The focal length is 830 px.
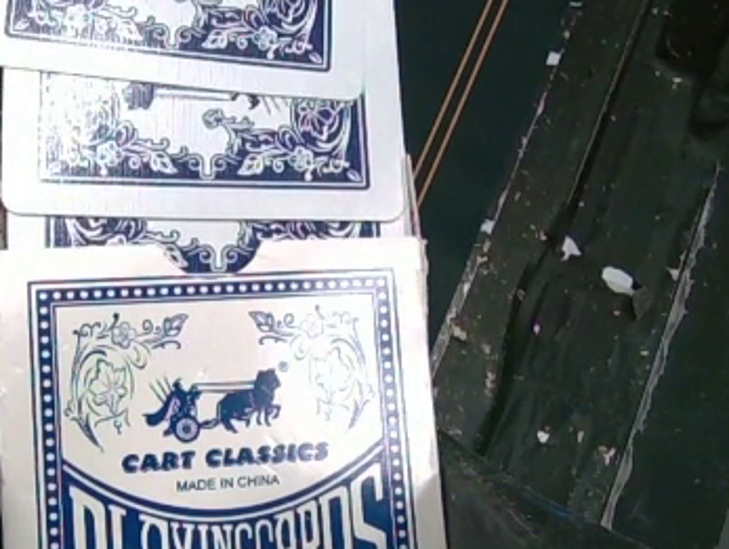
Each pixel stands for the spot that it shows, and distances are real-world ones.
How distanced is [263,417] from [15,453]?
1.39 inches

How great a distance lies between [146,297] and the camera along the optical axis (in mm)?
117

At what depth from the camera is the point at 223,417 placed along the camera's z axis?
11.5cm

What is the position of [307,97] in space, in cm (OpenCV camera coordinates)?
(-0.9, -2.8, 13.2)

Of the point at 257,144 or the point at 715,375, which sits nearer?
the point at 257,144

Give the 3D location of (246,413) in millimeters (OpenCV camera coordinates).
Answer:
(-17, 20, 116)

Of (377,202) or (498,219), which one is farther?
(498,219)

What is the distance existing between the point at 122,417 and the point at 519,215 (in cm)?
34.6

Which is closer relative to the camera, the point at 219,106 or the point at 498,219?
the point at 219,106

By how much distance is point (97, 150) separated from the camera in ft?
0.401

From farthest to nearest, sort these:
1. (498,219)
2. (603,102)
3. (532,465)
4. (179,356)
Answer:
(603,102)
(498,219)
(532,465)
(179,356)

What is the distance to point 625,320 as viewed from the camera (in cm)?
43.2

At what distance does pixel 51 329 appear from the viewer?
11.3 centimetres

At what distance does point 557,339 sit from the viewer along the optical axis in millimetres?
421

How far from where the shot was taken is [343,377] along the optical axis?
121 mm

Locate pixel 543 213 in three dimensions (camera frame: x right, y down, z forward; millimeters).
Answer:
(89, -30, 440)

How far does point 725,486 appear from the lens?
16.36 inches

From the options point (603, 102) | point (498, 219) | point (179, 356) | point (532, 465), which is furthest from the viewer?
point (603, 102)

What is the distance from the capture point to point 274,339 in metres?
0.120

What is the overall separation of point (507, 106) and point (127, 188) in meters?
0.350

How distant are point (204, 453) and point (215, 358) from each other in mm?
14
